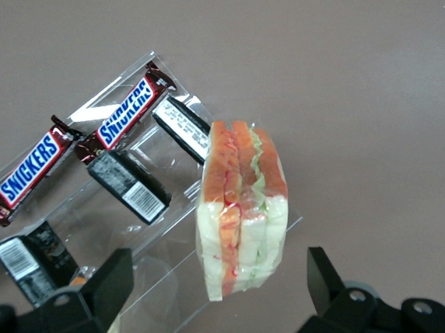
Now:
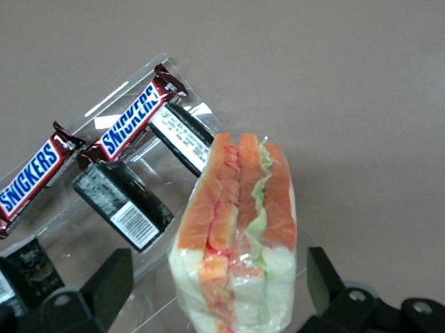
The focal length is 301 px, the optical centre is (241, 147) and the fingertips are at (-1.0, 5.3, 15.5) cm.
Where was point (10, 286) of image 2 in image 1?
[34, 260]
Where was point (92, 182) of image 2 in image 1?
[105, 166]
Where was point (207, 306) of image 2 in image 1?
[221, 250]
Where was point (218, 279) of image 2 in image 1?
[233, 224]
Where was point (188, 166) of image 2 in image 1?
[188, 150]
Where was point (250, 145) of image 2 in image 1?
[242, 130]
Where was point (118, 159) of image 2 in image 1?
[116, 148]
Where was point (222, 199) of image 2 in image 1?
[228, 169]
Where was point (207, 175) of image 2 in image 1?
[213, 152]
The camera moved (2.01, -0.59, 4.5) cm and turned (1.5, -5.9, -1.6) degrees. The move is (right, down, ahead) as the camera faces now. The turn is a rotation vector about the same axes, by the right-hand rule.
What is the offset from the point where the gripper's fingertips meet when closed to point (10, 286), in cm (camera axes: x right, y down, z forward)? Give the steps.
In image 1: (34, 260)
Lens distortion: small
Without the rotation = (34, 260) rotated by (-1.5, 5.9, 1.6) degrees = (72, 257)
Disparity in x = 72 − 10 = 62 px
Pixels from centre = 72 − 241 = -169 px
Depth = (focal length × move right − pixels from centre × move ahead) / disparity = (301 × 2.01 − (-169) × 4.5) / 62 = (605.01 − (-760.5)) / 62 = 1365.51 / 62 = 22.0 cm
Right of the camera ≈ -17.1 cm
Down from the camera ≈ 10.3 cm
Offset = (right, down, depth) − fingertips = (-17.1, 10.3, 22.0) − (-1.0, 5.3, 15.5) = (-16.1, 5.0, 6.5) cm
Is that point where the fingertips would close? no
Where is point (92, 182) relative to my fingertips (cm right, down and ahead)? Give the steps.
In image 1: (105, 166)
Lens distortion: small
Without the rotation = (105, 166) rotated by (-1.5, 5.9, 1.6) degrees = (140, 170)
Disparity in x = 140 − 92 = 48 px
Pixels from centre = 140 − 241 = -101 px
Depth = (focal length × move right − pixels from centre × move ahead) / disparity = (301 × 2.01 − (-101) × 4.5) / 48 = (605.01 − (-454.5)) / 48 = 1059.51 / 48 = 22.1 cm
Right of the camera = (x − centre x) × depth / focal length = (92 − 241) × 22.1 / 301 = -10.9 cm
Down from the camera = (y − centre y) × depth / focal length = (182 − 147) × 22.1 / 301 = 2.6 cm
Offset = (right, down, depth) − fingertips = (-10.9, 2.6, 22.1) − (-1.0, 5.3, 15.5) = (-9.9, -2.7, 6.6) cm
Is that point where the fingertips would close? no
